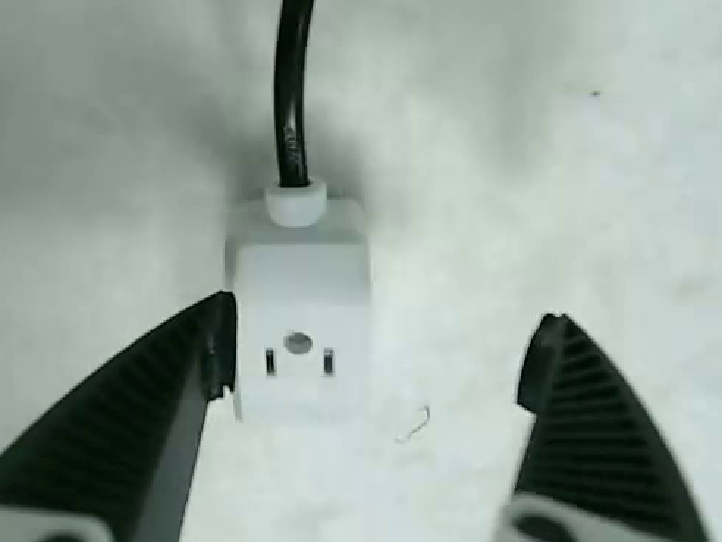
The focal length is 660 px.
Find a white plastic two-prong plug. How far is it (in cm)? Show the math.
Pixel: (295, 243)
Edge pixels: (237, 306), (370, 297)
Span in pixels = √((370 − 237)² + (306 − 297)²) = 133 px
True span ≈ 2.6 cm
Distance = focal length × true span ÷ span in pixels = 660 × 2.6 ÷ 133 = 12.9 cm
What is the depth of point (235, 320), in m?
0.130
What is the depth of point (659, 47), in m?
0.131
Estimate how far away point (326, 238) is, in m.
0.132
